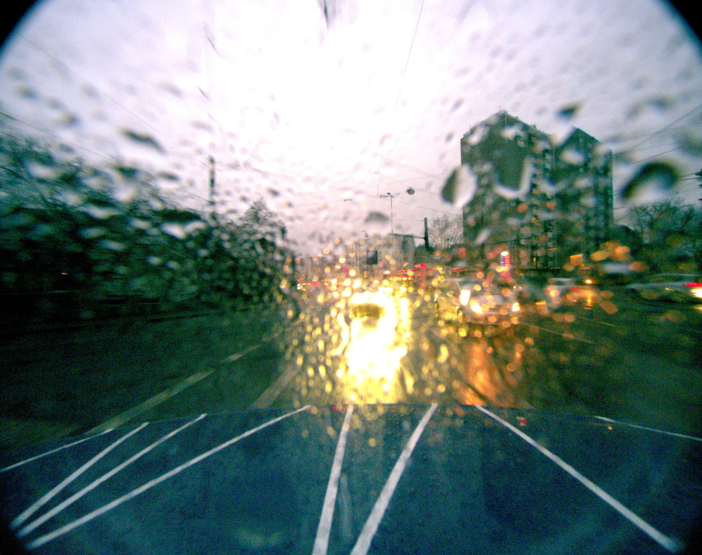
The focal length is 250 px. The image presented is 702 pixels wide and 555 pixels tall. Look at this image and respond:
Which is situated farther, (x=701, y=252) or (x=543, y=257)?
(x=543, y=257)

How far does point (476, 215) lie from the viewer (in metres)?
68.1

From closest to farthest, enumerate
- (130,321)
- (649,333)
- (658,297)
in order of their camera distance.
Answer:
1. (649,333)
2. (130,321)
3. (658,297)

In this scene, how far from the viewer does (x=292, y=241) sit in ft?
77.8

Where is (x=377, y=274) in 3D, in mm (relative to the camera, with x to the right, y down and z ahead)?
(4534, -1114, 44713)

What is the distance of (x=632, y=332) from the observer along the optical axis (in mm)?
7503

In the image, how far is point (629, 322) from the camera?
29.0ft

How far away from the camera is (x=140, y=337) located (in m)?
8.33

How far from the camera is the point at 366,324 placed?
1274cm

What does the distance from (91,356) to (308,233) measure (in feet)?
63.9

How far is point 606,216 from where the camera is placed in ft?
259

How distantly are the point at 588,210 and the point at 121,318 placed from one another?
102116 mm

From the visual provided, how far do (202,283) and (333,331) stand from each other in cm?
6290

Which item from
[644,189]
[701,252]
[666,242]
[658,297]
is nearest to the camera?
[658,297]

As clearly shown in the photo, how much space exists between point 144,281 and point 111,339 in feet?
50.6

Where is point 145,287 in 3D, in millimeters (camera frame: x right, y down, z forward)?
(-17227, 564, 20478)

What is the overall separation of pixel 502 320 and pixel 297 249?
20.0 m

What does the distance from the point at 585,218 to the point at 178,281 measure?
315 ft

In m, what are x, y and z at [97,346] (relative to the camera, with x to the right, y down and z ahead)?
(-7.49, 1.94, 7.25)

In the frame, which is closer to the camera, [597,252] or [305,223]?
[305,223]

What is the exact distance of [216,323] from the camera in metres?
11.0

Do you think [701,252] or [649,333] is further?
[701,252]

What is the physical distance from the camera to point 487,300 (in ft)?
25.6
